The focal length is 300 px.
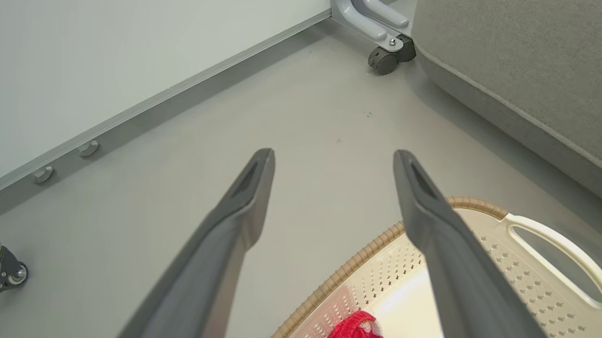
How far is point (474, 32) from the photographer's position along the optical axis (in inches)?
14.10

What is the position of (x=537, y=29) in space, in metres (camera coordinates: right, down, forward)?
(0.263, -0.154, 0.292)

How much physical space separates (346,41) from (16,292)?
0.728 metres

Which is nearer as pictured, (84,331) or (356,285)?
(356,285)

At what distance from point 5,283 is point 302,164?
1.444 ft

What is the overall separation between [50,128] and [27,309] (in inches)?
9.99

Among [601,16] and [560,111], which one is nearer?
[601,16]

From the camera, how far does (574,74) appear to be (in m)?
0.285

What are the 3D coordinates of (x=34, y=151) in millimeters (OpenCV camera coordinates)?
(-403, -27, 466)

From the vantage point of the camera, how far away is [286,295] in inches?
15.50

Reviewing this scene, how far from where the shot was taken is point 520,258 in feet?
0.878

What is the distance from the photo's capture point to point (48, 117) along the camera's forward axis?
0.447 m

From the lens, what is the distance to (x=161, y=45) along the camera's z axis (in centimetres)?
47.3

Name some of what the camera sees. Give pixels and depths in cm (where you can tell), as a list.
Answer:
- basket [543,309]
- black caster [383,57]: 55.5 cm

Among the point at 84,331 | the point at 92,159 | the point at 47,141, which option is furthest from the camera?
the point at 92,159

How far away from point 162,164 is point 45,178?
0.689ft

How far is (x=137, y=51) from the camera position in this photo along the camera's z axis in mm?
460

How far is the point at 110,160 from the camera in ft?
1.811
